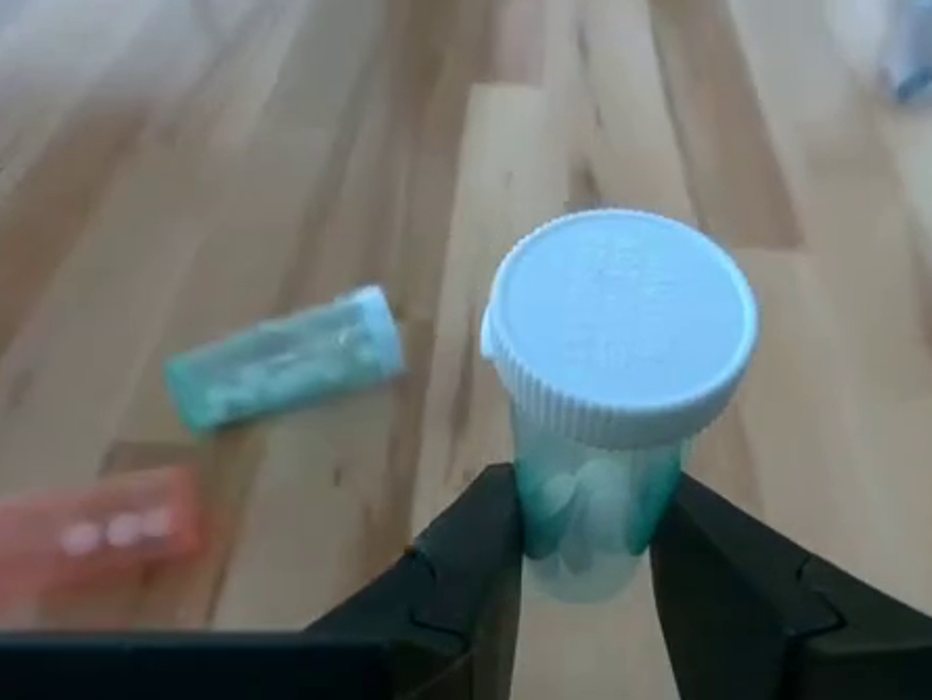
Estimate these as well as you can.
What's the green bottle @ (279, 361)'s width? Use inches. Just the number.
1.0
how long the green bottle @ (279, 361) is? Use inches. Just the number.
2.6
From the camera, how far is the green bottle @ (279, 361)? Use inches. Just the number.
7.5
Work out how far the white cap is from the camera's viewpoint. Use inches. Just the number.
2.5
how far away is the pink bottle @ (49, 539) from the camera in this shot
Use inches. Just the number.
6.3
Distance from the pink bottle @ (49, 539) to the white cap @ (618, 332)? Use inches. Just the number.
6.3
